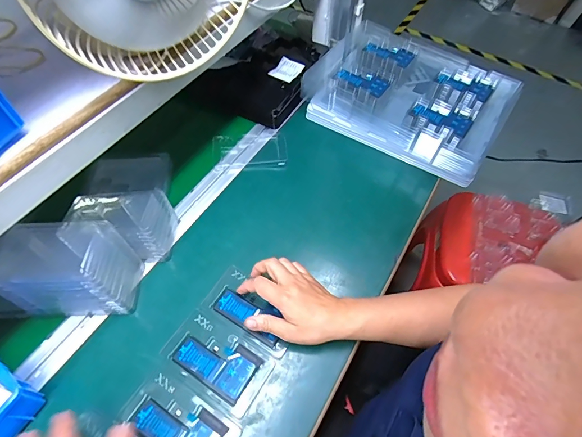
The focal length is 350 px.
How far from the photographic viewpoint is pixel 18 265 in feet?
1.354

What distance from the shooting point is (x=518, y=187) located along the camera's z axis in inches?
39.62

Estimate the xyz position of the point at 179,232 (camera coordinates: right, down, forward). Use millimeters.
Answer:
(-172, 22, 545)

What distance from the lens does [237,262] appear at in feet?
1.656

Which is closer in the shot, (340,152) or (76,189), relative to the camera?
(76,189)

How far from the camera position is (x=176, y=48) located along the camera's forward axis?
1.279 ft

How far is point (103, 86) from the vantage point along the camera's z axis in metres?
0.366

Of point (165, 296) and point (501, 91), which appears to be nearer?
point (165, 296)

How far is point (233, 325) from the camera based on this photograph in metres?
0.460

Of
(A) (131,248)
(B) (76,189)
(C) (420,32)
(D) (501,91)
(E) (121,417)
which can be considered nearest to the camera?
(E) (121,417)

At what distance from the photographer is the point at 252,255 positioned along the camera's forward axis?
50.8 centimetres

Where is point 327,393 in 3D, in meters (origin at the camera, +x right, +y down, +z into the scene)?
(0.045, 0.214, 0.429)

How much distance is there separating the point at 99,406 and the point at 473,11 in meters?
2.488

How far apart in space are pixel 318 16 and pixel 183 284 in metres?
0.589

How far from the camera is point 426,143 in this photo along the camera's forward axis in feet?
1.841

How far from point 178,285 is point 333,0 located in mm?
597

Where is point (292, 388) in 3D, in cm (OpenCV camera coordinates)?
(0.3, 20.7, 42.9)

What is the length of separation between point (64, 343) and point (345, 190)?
18.14 inches

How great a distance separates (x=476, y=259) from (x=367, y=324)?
481mm

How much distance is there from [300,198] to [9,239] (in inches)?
15.09

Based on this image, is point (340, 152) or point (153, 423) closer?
point (153, 423)

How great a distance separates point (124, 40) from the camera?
1.105 feet

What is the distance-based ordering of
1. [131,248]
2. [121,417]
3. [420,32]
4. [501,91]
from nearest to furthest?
1. [121,417]
2. [131,248]
3. [501,91]
4. [420,32]
